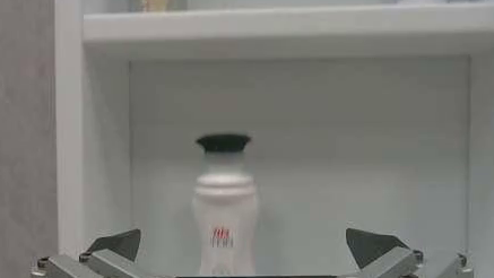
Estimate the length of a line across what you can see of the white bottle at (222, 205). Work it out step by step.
True size ≈ 4.1 cm
Endpoints: (193, 205), (257, 205)
Size in the image = 257 − 193 = 64 px
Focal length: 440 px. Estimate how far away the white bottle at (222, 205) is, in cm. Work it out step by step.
Distance from the camera = focal length × true size ÷ size in the image = 440 × 4.1 ÷ 64 = 28.2 cm
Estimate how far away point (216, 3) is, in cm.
34.2
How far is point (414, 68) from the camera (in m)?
0.332
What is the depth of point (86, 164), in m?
0.278
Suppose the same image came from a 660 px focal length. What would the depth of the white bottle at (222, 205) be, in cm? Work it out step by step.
Distance from the camera = focal length × true size ÷ size in the image = 660 × 4.1 ÷ 64 = 42.3 cm
